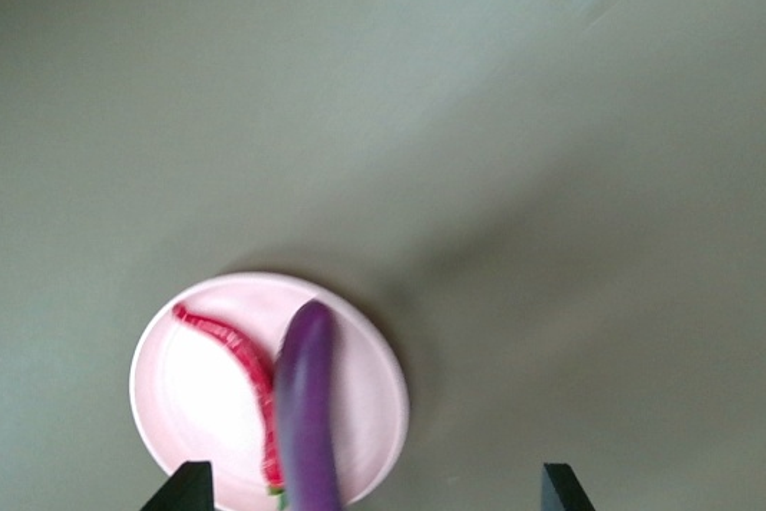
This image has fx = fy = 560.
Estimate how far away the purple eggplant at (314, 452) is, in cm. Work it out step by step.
True size ≈ 3.4 cm
Edges: (282, 455), (333, 451)
Size in pixels = √((333 − 282)² + (455 − 451)²) = 51 px
Distance = focal length × true size / size in pixels = 560 × 3.4 / 51 = 37.3 cm
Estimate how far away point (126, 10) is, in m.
0.349
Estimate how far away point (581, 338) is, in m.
0.393
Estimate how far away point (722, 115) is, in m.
0.343
